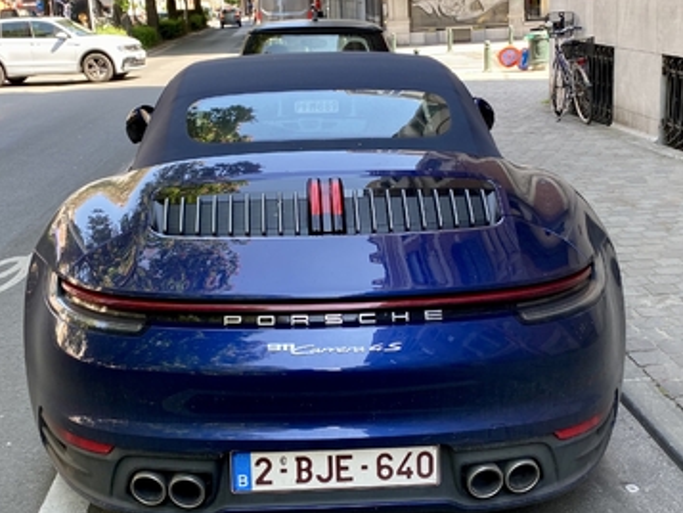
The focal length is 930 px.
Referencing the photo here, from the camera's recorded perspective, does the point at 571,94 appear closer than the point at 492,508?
No

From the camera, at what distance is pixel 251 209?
113 inches

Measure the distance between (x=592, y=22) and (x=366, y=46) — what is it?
5.54 metres

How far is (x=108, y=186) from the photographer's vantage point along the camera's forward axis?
343cm

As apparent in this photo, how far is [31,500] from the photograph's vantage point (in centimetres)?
341

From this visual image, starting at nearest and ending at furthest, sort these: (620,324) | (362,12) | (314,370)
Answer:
(314,370) < (620,324) < (362,12)

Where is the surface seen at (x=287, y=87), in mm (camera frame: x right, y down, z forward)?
(-238, -751, 4101)

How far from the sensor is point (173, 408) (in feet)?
8.50

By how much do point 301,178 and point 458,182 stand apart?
1.68 ft

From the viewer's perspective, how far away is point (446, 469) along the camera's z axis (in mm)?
2671

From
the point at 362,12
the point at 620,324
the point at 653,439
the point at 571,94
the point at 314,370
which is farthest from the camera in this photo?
the point at 362,12

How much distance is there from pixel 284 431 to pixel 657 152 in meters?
8.38

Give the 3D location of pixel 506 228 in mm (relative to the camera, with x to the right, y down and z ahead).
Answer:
(493, -84, 2799)

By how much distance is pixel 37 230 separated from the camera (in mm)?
7747

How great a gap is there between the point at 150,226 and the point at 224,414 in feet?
2.14

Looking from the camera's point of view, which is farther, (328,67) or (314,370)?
(328,67)

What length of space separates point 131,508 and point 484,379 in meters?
1.11

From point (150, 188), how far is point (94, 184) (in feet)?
1.65

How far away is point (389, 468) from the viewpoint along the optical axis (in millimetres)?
2647

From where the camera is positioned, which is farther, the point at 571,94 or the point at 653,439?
the point at 571,94

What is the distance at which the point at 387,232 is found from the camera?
2.74 meters

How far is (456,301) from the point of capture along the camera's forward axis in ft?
8.53

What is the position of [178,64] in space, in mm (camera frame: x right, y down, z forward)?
(-5448, -6438, 30854)
